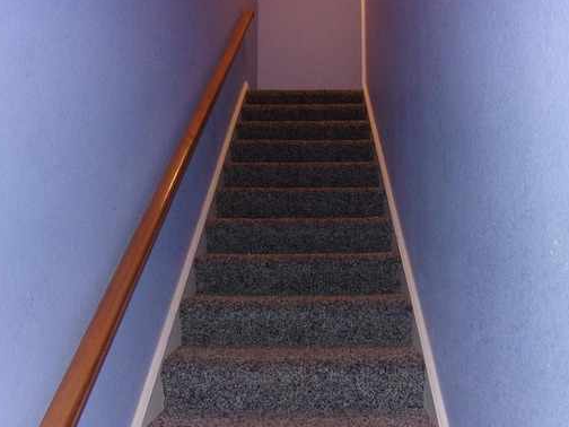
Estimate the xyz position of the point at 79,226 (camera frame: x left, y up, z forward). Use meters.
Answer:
(0.47, -0.03, 1.15)

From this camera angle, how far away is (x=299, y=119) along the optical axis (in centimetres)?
335

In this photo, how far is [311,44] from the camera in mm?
4594

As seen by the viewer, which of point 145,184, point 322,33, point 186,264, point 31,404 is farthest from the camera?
point 322,33

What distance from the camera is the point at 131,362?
56.4 inches

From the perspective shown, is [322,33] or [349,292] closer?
[349,292]

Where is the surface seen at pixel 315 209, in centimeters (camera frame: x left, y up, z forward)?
(-16, 2, 245)

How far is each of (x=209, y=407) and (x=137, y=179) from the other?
779 millimetres

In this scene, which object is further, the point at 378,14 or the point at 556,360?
the point at 378,14

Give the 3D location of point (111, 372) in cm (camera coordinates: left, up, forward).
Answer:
(45, -42, 130)

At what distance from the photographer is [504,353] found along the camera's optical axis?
3.08ft

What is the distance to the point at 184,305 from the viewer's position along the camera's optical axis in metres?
1.85

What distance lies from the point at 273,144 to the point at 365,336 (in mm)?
1451

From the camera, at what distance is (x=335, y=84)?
4560 millimetres

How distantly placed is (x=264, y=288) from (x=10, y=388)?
1.21 metres

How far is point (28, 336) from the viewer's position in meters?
0.95

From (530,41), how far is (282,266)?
1381mm

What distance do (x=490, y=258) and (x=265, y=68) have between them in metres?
3.93

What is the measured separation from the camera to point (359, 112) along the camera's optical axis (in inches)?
130

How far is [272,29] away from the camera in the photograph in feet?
15.1

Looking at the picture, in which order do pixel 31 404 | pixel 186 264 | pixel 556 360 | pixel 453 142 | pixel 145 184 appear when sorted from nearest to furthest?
pixel 556 360
pixel 31 404
pixel 453 142
pixel 145 184
pixel 186 264

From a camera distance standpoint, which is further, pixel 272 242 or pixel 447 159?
pixel 272 242

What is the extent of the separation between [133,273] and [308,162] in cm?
180
